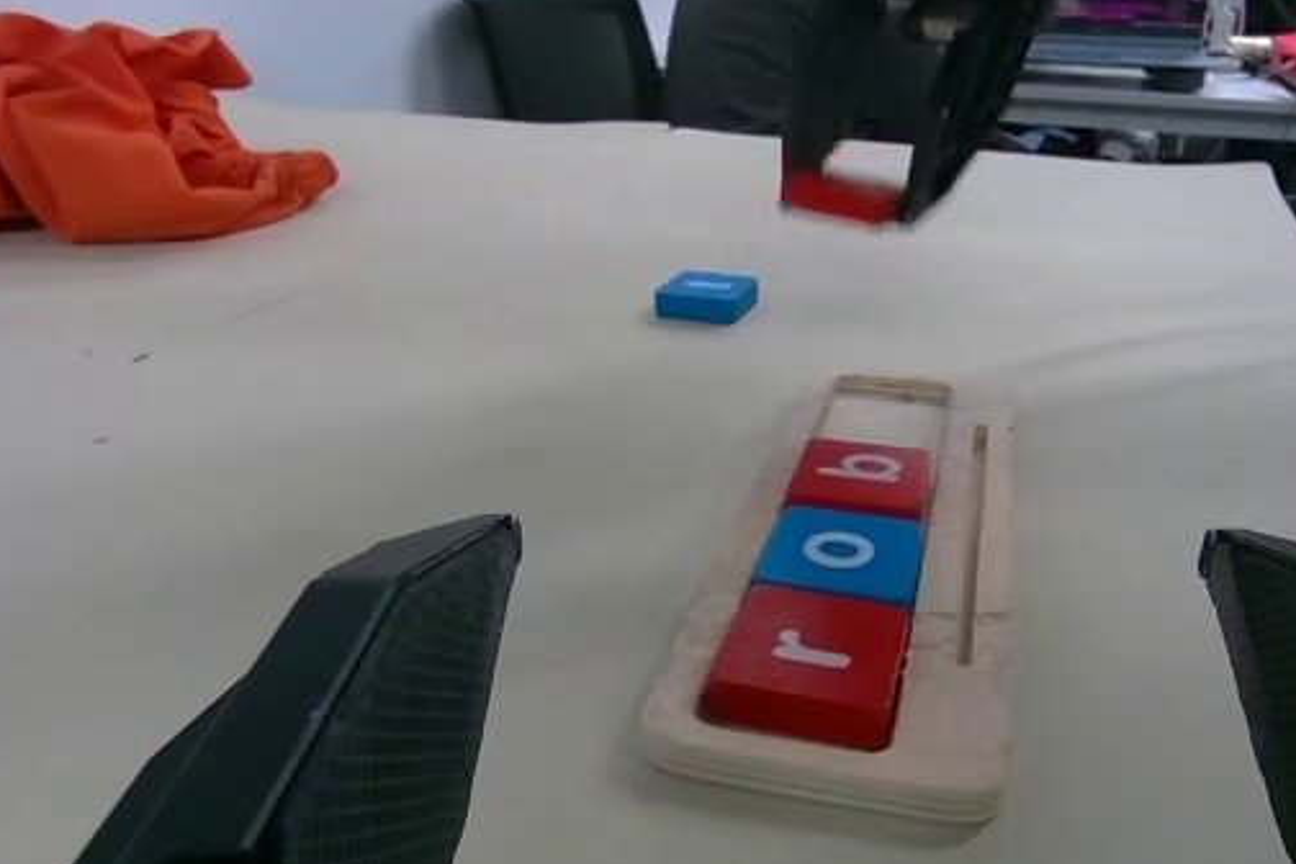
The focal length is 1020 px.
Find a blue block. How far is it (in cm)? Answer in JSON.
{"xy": [708, 299], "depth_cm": 33.8}
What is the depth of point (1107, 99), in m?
1.217
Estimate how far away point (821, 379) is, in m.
0.306
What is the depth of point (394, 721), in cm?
7.0
